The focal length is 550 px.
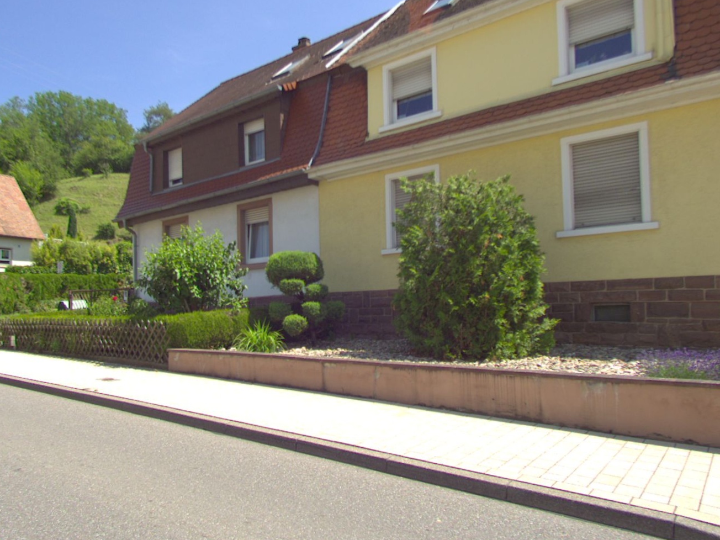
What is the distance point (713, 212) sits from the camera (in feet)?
29.3

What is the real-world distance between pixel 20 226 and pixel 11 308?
16959 millimetres

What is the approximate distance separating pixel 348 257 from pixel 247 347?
3.83m

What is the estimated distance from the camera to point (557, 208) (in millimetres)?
10191

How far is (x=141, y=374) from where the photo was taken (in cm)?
933

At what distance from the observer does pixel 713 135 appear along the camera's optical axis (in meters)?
8.98

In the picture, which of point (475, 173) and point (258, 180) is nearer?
point (475, 173)

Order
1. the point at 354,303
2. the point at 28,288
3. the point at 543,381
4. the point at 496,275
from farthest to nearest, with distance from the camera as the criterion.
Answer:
the point at 28,288 > the point at 354,303 > the point at 496,275 > the point at 543,381

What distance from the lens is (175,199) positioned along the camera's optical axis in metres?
16.0

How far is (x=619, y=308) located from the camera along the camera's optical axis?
32.0 ft

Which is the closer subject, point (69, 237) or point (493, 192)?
point (493, 192)

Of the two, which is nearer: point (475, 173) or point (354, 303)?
point (475, 173)

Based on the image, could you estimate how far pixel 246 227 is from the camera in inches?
595

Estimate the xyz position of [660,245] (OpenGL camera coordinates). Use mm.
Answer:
(4626, 352, -9290)

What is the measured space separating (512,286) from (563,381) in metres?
2.52

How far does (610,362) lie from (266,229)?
31.7ft

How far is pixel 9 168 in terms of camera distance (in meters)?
70.1

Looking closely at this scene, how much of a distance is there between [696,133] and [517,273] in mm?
3547

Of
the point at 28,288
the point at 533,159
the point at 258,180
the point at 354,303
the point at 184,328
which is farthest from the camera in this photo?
the point at 28,288

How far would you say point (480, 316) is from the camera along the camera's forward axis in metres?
8.25

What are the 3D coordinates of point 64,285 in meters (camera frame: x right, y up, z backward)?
(-16.99, -0.82, -29.81)

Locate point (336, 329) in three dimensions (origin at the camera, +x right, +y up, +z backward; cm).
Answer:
(-57, -136, -1280)

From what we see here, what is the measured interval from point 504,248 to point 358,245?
4752 mm
